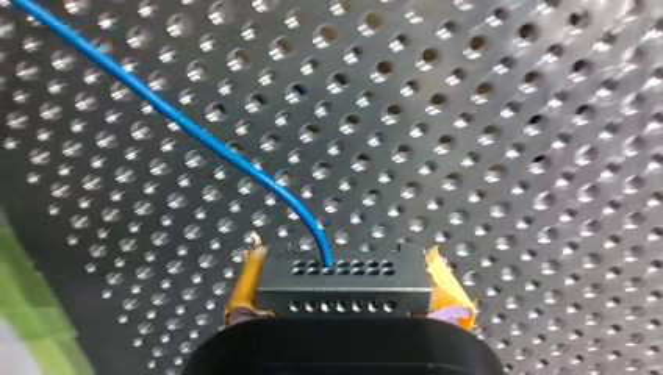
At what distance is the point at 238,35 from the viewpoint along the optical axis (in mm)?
204

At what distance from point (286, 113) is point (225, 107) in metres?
0.028

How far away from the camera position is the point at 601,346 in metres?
0.270

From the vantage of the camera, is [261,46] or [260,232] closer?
[261,46]

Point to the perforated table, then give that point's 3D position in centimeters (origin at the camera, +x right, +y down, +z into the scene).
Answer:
(507,117), at (7.8, -3.7, 21.1)

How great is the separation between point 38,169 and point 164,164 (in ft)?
0.222

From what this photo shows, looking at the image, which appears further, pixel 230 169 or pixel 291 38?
pixel 230 169

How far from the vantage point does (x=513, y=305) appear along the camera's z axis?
0.262 metres

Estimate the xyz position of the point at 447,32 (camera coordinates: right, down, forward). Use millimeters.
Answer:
(48, -70, 196)

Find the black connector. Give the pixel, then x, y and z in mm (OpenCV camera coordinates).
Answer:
(344, 291), at (3, 21, 109)

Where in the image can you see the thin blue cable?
(194, 128)

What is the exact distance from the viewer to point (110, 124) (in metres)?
0.230

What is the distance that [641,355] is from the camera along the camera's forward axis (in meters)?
0.270

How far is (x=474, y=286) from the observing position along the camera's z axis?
25.7 centimetres

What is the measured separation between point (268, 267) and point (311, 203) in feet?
0.408

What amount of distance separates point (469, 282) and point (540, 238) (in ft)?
0.143

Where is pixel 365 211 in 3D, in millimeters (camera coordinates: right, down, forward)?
(16, 6, 240)

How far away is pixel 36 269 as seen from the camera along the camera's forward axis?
0.280m

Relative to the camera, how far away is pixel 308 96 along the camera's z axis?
214 mm
